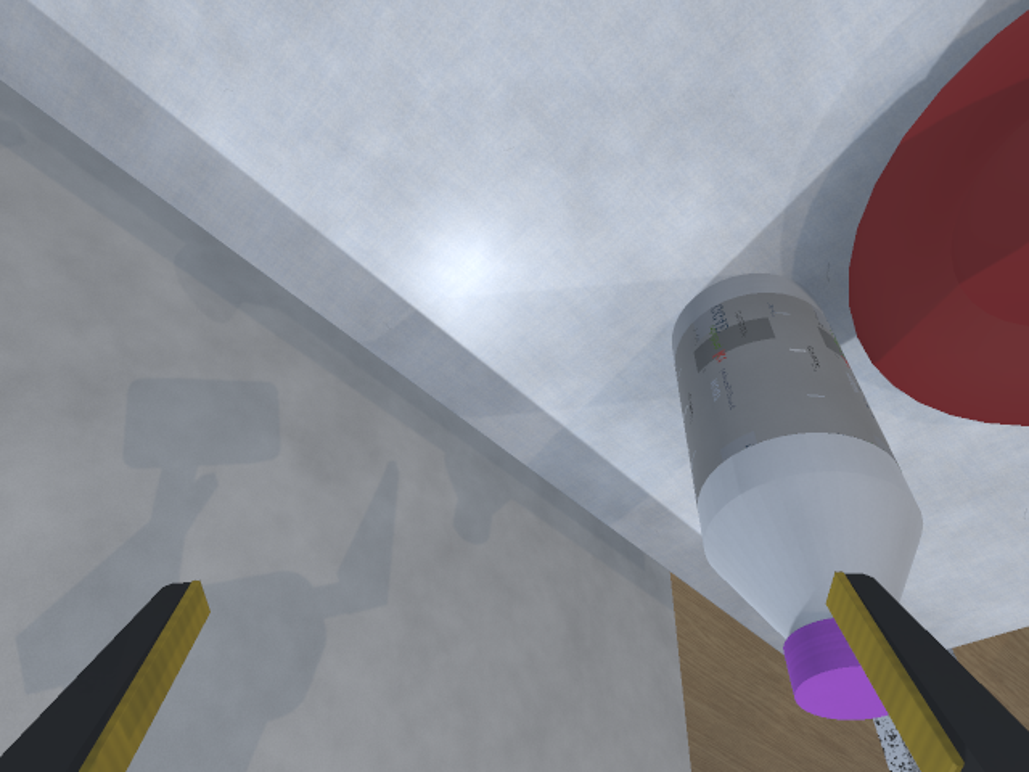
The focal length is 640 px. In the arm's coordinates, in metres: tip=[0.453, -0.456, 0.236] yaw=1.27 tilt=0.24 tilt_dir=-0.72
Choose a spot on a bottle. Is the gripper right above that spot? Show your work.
Bottle: pixel (790, 475)
Going straight down, the gripper lands at: (559, 173)
Error right in the image ≈ 0.072 m
Error up in the image ≈ -0.043 m
Image right, in the arm's axes = (cos(yaw), sin(yaw)) = (cos(1.27), sin(1.27)) = (0.296, 0.955)
Image up, in the arm's axes = (-sin(yaw), cos(yaw)) = (-0.955, 0.296)
Move = error right × image right + error up × image up = 0.072 × (0.296, 0.955) + (-0.043) × (-0.955, 0.296) = (0.062, 0.056) m
Target = tip + move = (0.453, -0.456) + (0.062, 0.056) = (0.515, -0.400) m
Distance to move = √(0.062² + 0.056²) = 0.084 m
Lined up (within 0.02 m)? 0.084 ≥ 0.02, so no
